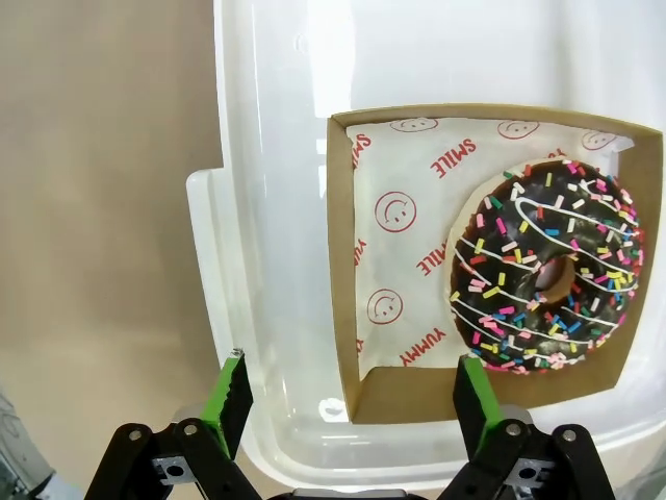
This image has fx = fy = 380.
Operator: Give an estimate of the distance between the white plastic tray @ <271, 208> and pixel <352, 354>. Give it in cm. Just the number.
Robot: 7.2
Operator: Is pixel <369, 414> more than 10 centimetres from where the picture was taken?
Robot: yes
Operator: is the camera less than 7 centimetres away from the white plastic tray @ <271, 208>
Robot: no
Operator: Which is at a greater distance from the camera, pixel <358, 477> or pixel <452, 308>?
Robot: pixel <358, 477>
